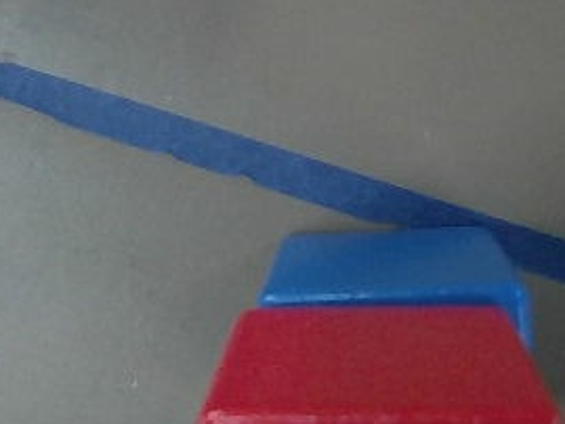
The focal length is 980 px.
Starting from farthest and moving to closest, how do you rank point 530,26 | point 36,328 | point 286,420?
point 36,328 > point 530,26 > point 286,420

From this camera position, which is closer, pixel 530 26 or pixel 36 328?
pixel 530 26

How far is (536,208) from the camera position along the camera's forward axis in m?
0.220

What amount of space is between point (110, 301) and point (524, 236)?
0.098m

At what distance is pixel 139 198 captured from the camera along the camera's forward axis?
227 millimetres

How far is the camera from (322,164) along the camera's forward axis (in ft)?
0.729

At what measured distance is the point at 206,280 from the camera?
230 mm

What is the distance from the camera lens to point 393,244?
0.690 ft

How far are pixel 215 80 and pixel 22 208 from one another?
55 mm

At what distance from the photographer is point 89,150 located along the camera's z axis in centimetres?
22.6

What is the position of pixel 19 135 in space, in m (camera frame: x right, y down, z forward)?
(-0.060, -0.018, 0.226)

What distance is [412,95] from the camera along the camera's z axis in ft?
0.714

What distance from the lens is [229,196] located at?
8.87 inches

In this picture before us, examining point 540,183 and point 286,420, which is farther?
point 540,183

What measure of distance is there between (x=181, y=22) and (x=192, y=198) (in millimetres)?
40

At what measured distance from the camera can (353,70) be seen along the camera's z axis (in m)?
0.218

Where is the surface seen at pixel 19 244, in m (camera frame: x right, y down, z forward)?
(-0.062, 0.008, 0.232)

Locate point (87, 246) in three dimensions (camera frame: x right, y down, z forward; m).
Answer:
(-0.046, 0.008, 0.230)

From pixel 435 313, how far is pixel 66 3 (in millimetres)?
111

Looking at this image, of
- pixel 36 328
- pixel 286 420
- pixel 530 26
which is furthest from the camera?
pixel 36 328

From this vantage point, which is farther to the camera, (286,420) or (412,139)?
(412,139)

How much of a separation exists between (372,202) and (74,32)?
7.8cm
